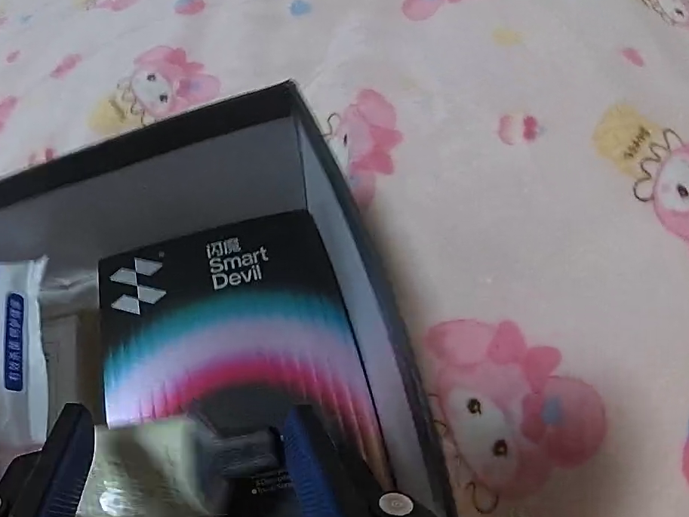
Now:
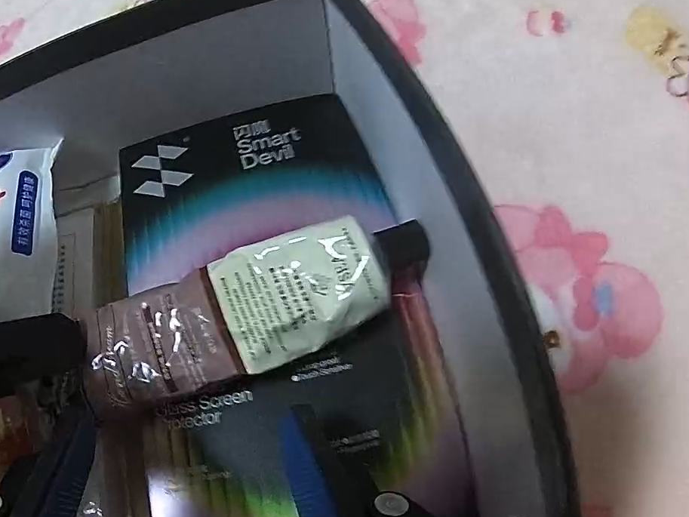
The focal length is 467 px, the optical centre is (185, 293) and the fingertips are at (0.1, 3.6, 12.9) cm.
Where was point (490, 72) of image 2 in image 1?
[459, 185]
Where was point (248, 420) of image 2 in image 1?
out of view
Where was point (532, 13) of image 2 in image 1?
[505, 118]
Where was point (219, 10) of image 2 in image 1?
[197, 137]
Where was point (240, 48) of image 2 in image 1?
[216, 172]
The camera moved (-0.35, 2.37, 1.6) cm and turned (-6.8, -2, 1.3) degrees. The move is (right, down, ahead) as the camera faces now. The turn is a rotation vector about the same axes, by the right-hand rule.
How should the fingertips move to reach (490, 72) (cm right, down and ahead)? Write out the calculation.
Match in image 1: (459, 185)
Lens distortion: too large to triangulate
Depth ~ 15.9 cm
Right of the camera ~ 13.7 cm
Down from the camera ~ -9.9 cm
From the fingertips = (right, down, depth) - fingertips = (13.7, -9.9, 15.9) - (0.1, 3.6, 12.9) = (13.6, -13.5, 3.0) cm
Between the fingers? no
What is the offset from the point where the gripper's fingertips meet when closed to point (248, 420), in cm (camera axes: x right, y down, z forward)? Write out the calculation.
Match in image 1: out of view, so can't triangulate
Depth ~ 14.2 cm
Right of the camera ~ 2.0 cm
Down from the camera ~ 4.0 cm
From the fingertips = (right, down, depth) - fingertips = (2.0, 4.0, 14.2) - (0.1, 3.6, 12.9) = (1.9, 0.4, 1.3) cm
Between the fingers? maybe
